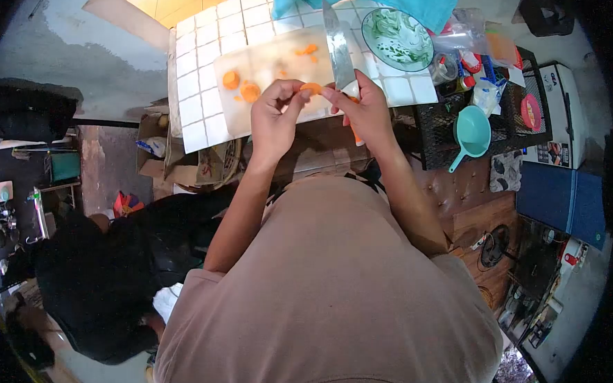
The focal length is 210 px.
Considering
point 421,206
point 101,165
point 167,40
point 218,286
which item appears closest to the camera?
point 218,286

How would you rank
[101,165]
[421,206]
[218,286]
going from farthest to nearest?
[101,165] → [421,206] → [218,286]

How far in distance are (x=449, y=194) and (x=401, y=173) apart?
37.61 inches

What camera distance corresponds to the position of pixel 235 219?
33.7 centimetres

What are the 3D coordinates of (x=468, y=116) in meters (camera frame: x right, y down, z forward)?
(0.588, -0.258, 0.563)

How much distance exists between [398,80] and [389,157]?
1.047 feet

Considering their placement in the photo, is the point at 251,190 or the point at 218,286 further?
the point at 251,190

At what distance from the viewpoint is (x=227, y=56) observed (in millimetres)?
474

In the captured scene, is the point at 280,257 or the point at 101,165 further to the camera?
the point at 101,165

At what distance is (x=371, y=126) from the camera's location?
0.286 metres

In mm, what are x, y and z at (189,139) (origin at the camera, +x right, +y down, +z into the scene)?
(-331, -145, 523)

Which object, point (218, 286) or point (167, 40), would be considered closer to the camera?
point (218, 286)

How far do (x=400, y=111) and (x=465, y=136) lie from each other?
64.3 centimetres

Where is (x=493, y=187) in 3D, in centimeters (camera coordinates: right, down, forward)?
(114.8, -1.1, 91.6)

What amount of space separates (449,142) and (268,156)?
0.691 m

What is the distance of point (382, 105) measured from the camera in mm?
280

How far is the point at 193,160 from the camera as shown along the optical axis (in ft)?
2.540

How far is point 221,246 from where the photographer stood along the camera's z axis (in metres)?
0.341

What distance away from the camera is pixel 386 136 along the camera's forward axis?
28.9 cm

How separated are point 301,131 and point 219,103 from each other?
40.03 inches

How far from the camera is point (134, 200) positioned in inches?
56.05

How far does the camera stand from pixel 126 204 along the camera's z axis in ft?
4.697

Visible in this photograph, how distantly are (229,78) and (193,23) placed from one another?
0.297 metres
